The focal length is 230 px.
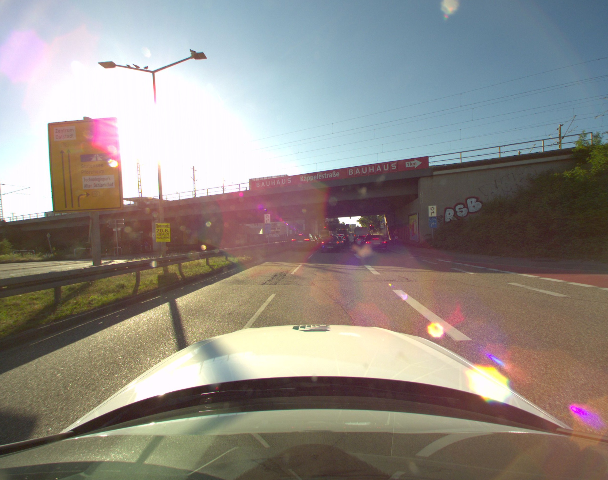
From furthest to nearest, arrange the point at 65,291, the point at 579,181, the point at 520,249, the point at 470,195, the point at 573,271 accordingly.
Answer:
the point at 470,195
the point at 579,181
the point at 520,249
the point at 573,271
the point at 65,291

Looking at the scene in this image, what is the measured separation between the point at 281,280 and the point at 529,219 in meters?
13.5

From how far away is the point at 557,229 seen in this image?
36.3ft

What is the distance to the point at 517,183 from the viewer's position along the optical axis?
17.6 meters

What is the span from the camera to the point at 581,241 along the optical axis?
34.2ft

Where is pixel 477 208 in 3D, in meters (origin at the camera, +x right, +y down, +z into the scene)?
(13.79, -2.45, 18.54)

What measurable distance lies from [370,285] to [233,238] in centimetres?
5088

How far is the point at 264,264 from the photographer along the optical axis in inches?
481

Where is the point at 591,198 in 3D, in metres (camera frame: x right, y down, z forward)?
(13.89, -1.96, 11.17)

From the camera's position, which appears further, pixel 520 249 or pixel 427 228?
pixel 427 228

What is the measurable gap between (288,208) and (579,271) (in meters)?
25.4

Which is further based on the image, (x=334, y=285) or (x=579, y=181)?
(x=579, y=181)

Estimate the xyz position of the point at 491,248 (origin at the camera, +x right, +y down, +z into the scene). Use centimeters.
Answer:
(1043, 53, 1294)

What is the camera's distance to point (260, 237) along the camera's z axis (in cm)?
6940

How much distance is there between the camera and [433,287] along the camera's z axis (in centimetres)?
631

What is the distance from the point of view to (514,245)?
39.8 feet

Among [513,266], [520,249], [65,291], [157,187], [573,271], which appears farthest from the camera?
[520,249]

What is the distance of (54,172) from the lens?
25.5ft

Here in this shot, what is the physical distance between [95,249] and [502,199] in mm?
43714

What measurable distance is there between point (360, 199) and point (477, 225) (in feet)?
38.3

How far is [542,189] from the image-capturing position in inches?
603

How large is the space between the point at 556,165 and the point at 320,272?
66.9ft
